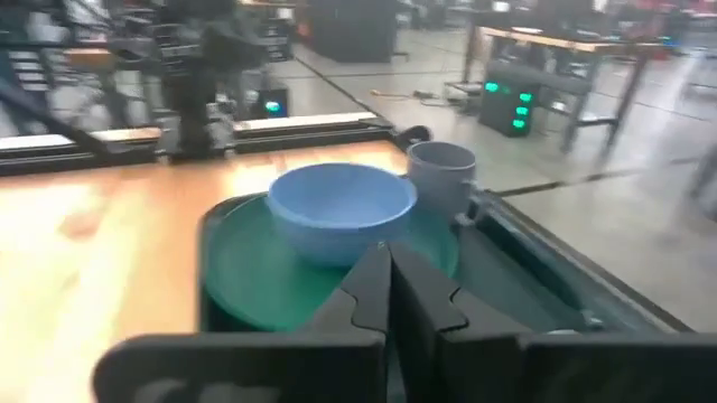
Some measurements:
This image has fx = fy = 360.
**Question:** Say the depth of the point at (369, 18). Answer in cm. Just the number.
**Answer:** 456.1

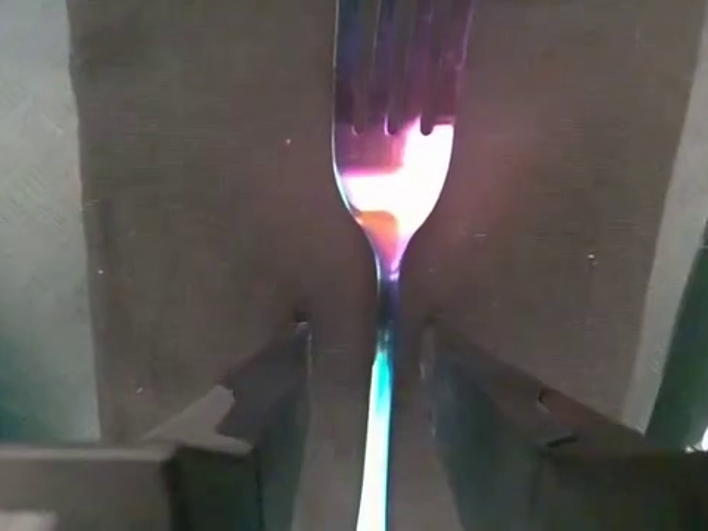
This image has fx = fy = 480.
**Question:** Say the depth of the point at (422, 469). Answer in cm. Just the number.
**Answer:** 11.2

